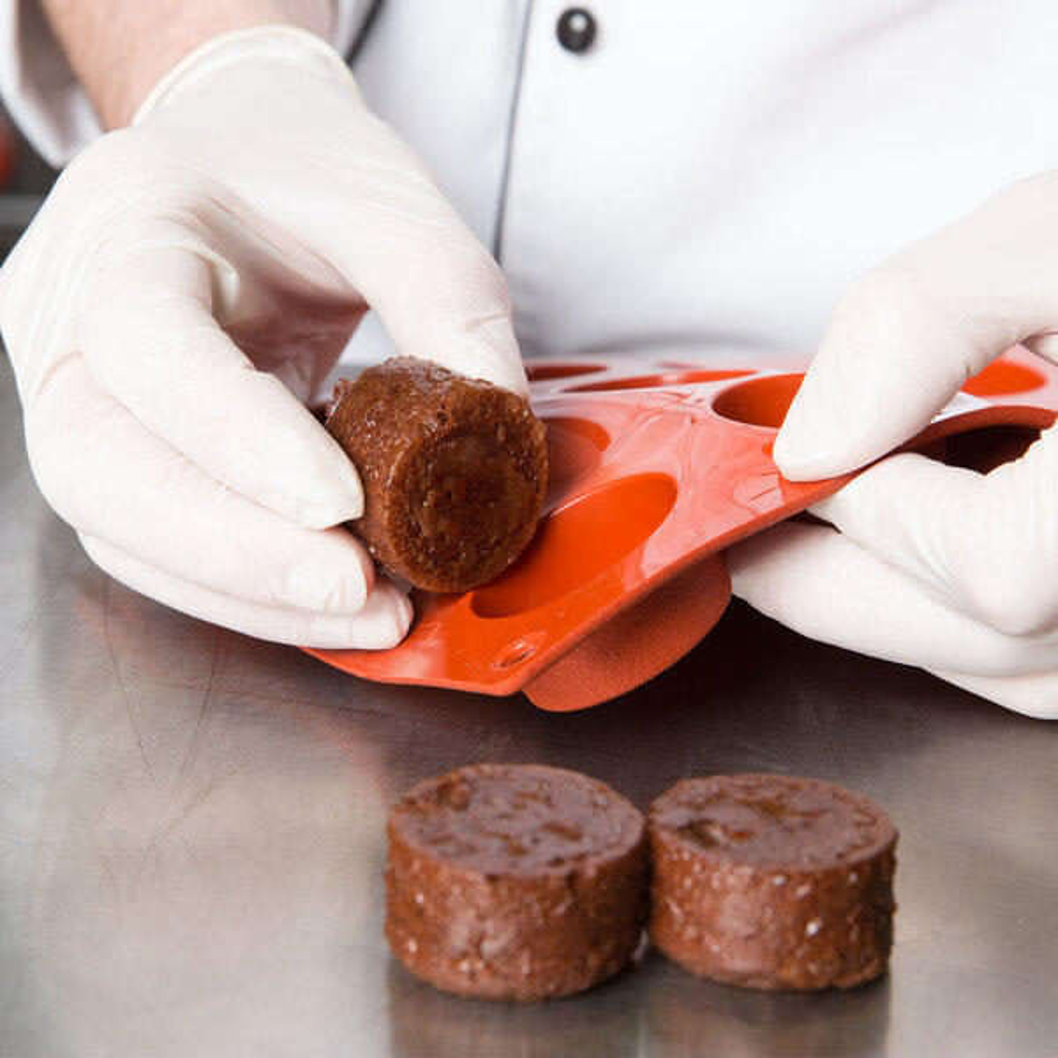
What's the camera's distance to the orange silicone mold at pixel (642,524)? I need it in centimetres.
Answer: 44.1cm
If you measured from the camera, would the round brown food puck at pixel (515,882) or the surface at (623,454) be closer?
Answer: the round brown food puck at pixel (515,882)
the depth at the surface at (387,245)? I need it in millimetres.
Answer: 473mm
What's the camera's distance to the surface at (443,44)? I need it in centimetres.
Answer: 56.6cm
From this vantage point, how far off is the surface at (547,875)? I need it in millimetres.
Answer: 334mm
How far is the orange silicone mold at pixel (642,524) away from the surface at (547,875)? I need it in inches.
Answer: 4.9in
